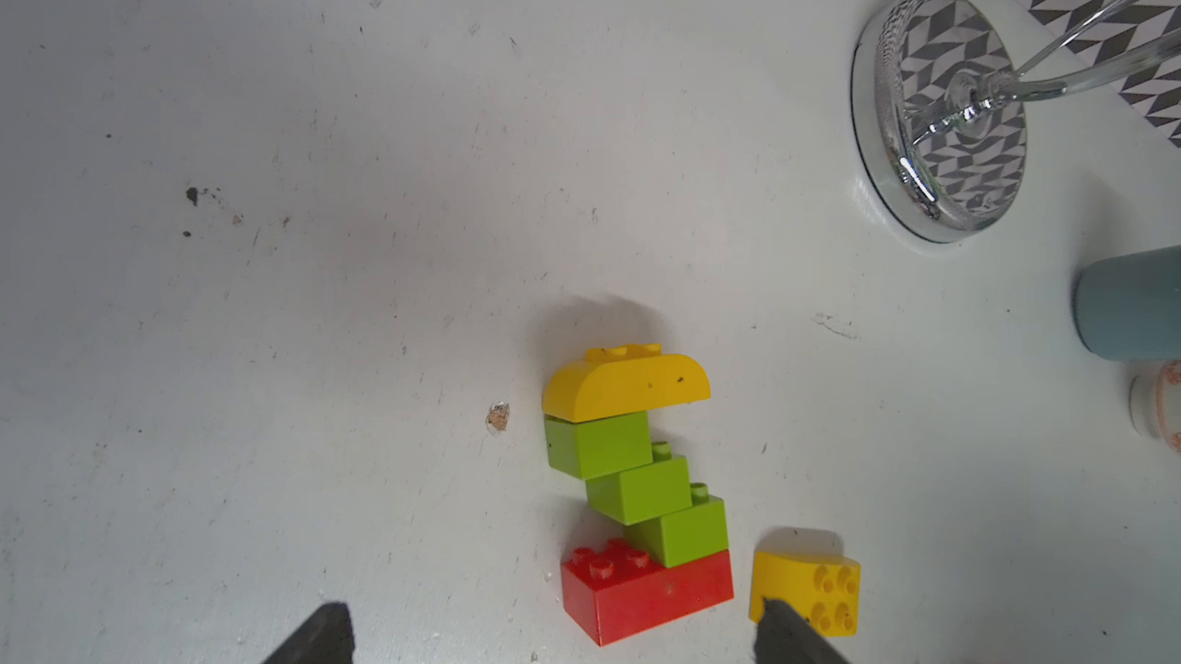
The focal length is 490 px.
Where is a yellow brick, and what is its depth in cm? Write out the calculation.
Pixel: (814, 582)
Endpoints: (752, 590), (858, 597)
Size in the image = √((858 − 752)² + (597 − 590)²) = 106 px
Physical size ≈ 5.4 cm
Depth = focal length × physical size ÷ size in the image = 490 × 5.4 ÷ 106 = 25.0 cm
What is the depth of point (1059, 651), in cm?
34.3
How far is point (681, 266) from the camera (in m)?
0.249
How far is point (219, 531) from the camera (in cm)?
16.7
